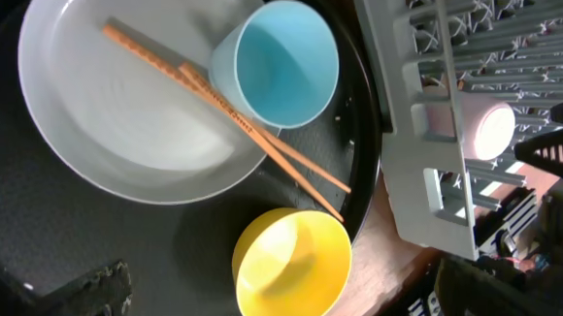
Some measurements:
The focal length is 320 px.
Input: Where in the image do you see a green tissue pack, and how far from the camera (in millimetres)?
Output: Can't see any green tissue pack.
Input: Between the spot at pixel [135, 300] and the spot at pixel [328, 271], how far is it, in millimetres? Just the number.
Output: 182
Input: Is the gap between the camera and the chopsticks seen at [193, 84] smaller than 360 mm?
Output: Yes.
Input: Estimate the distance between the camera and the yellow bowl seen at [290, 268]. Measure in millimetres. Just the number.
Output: 334
